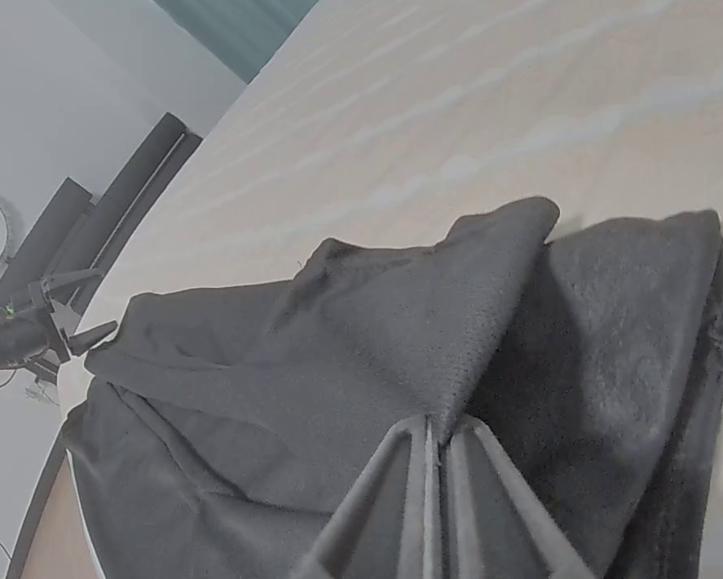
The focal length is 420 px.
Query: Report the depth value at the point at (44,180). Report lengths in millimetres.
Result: 2014 millimetres
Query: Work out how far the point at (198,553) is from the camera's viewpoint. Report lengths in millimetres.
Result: 184 millimetres
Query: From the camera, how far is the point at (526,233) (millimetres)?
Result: 116 millimetres
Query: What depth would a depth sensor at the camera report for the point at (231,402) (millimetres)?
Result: 225 millimetres
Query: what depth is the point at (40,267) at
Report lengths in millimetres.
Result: 1975 millimetres
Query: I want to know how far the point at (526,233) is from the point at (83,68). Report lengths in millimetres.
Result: 2749 millimetres
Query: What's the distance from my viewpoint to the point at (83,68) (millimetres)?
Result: 1985 millimetres
